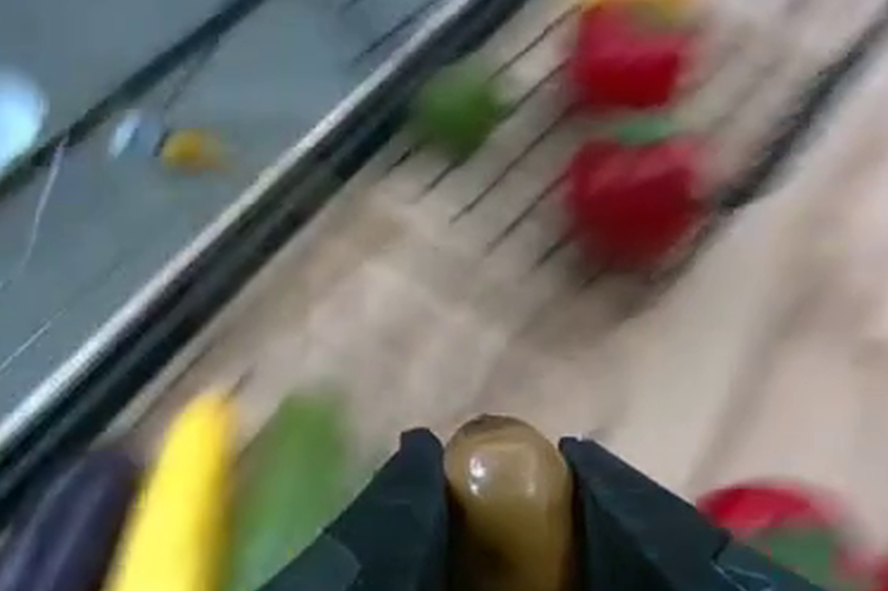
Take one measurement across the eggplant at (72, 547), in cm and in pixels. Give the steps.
True size ≈ 3.5 cm
Edge pixels: (17, 527), (108, 561)
Size in pixels = √((108 − 17)² + (561 − 527)²) = 97 px
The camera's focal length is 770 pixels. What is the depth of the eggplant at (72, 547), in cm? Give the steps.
Depth = focal length × true size / size in pixels = 770 × 3.5 / 97 = 27.8 cm
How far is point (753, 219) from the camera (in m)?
0.406
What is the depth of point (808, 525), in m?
0.258
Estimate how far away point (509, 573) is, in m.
0.089
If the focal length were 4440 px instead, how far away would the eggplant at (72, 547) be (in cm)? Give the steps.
Depth = focal length × true size / size in pixels = 4440 × 3.5 / 97 = 160.2 cm
